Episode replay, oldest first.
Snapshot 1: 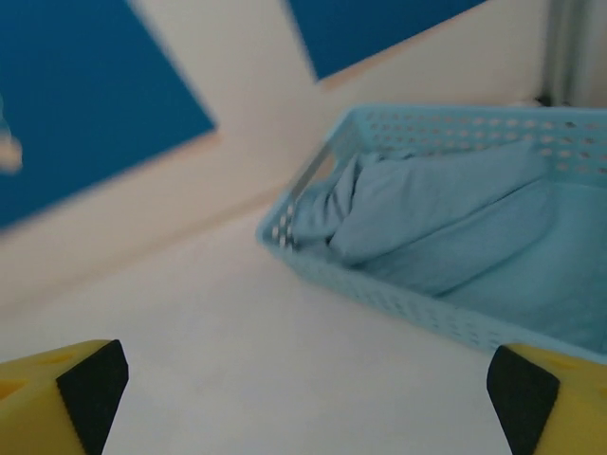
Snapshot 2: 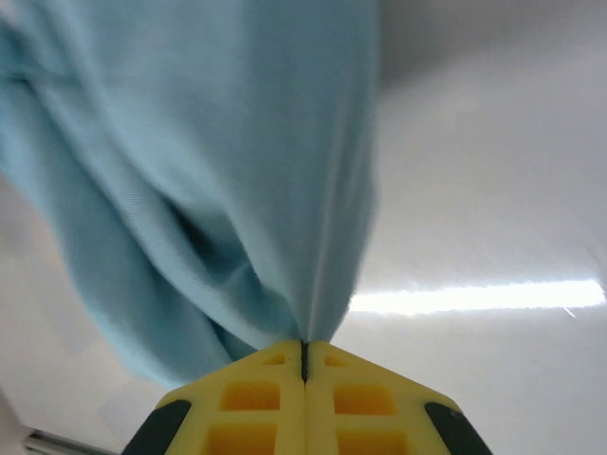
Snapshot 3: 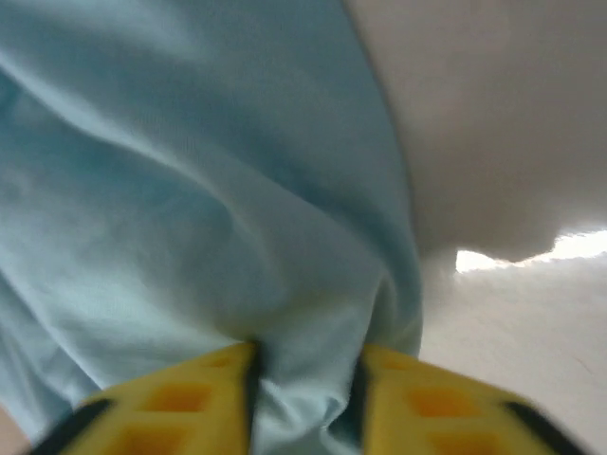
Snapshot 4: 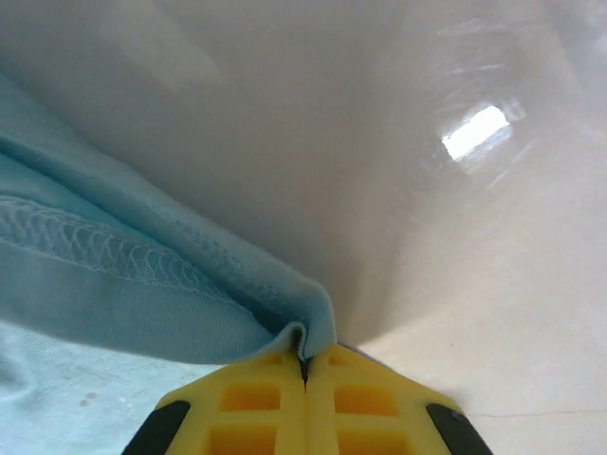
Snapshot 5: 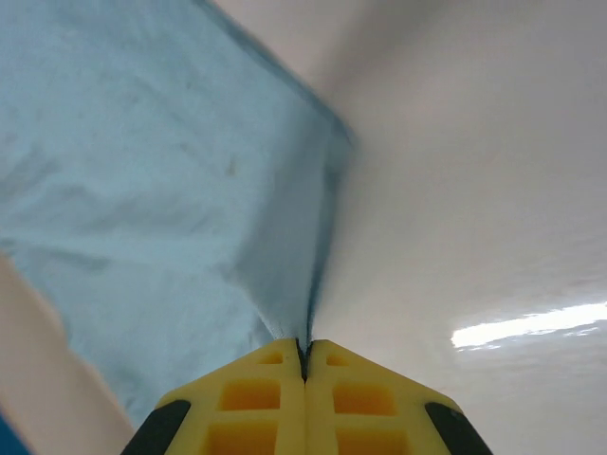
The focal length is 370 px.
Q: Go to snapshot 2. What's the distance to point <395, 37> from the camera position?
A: 14.7 cm
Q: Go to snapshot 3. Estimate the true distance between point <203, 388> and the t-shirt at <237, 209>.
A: 4.3 cm
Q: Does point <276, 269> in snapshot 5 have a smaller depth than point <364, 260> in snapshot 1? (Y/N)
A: Y
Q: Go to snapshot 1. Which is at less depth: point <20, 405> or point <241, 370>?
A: Point <20, 405>
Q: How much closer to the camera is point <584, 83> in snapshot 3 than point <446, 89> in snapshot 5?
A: 5.3 cm
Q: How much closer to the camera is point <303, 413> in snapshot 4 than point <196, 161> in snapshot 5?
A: 15.6 cm
